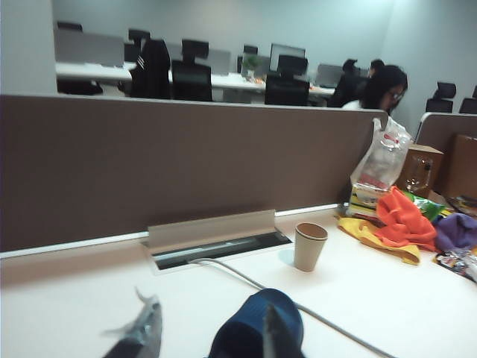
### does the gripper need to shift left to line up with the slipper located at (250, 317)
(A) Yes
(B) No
(B)

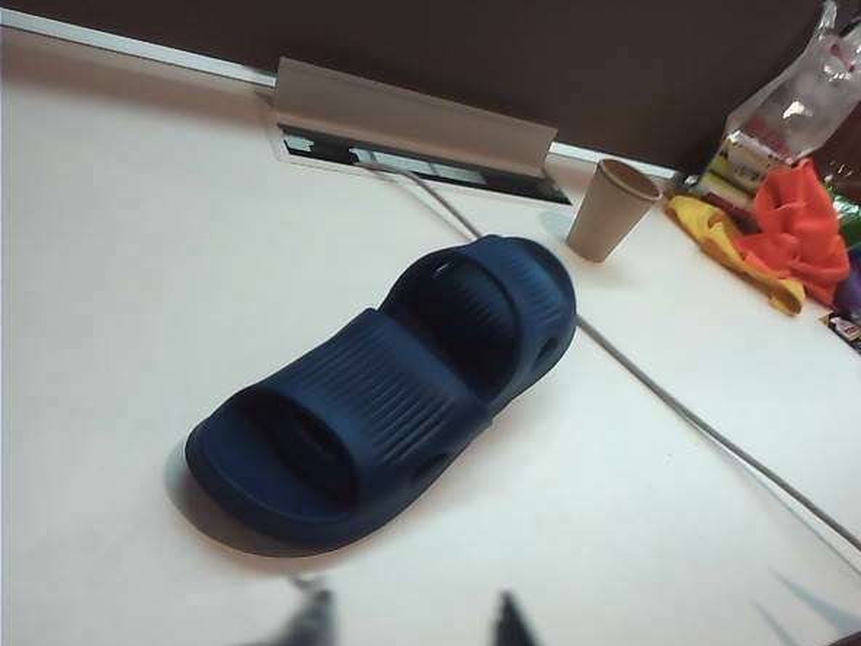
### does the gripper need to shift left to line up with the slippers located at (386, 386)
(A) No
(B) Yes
(B)

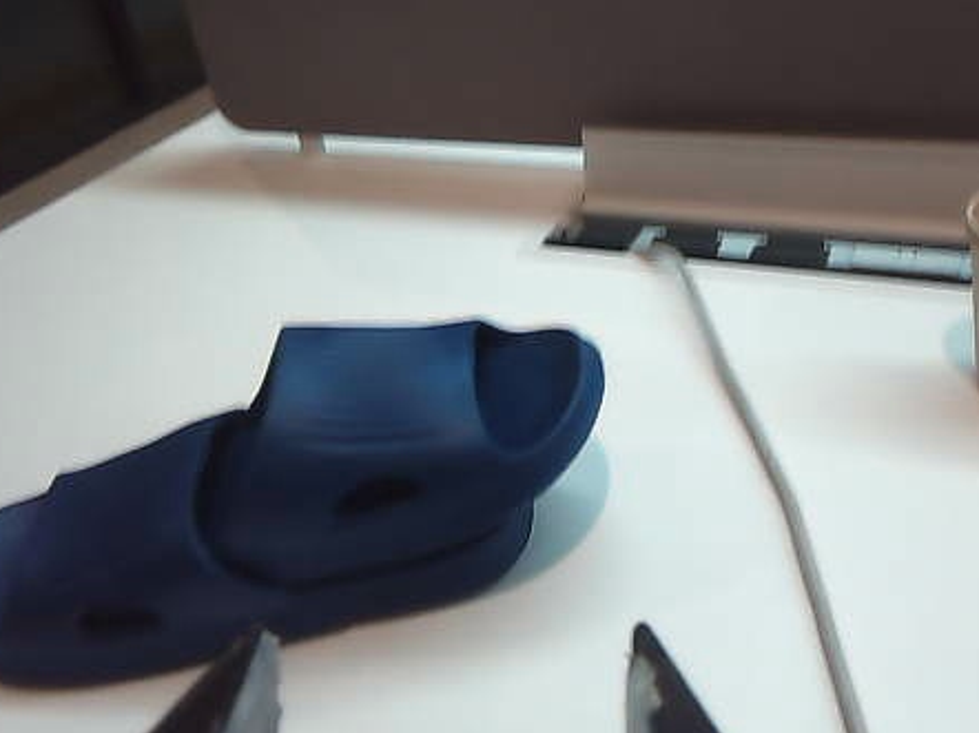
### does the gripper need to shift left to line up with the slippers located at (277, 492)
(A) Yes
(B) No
(A)

